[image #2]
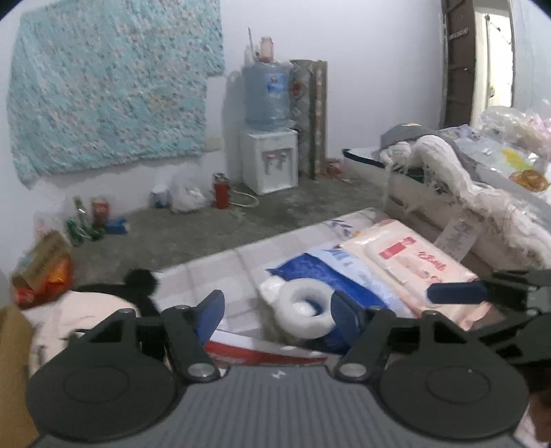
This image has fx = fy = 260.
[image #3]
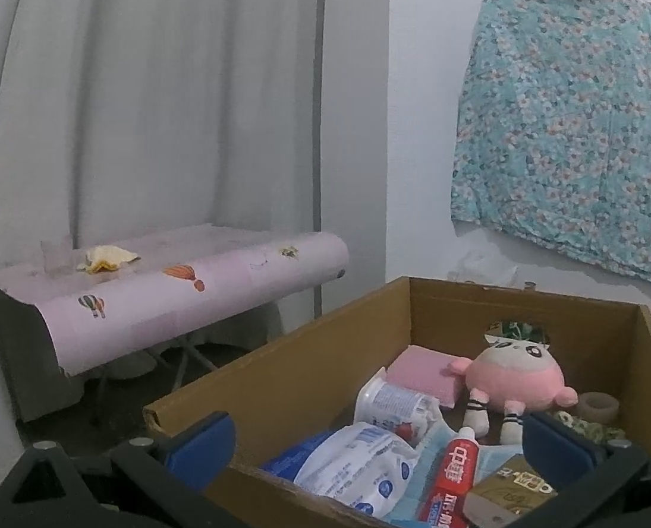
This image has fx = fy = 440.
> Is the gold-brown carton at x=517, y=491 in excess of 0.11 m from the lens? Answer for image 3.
Yes
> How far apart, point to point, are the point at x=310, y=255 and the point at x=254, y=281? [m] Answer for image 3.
0.19 m
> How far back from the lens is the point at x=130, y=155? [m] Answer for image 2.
1.20 m
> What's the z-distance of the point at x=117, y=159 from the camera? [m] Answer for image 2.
1.18 m
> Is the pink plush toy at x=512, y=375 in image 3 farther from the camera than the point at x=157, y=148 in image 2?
No
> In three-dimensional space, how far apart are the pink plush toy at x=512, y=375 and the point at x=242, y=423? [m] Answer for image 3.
0.24 m
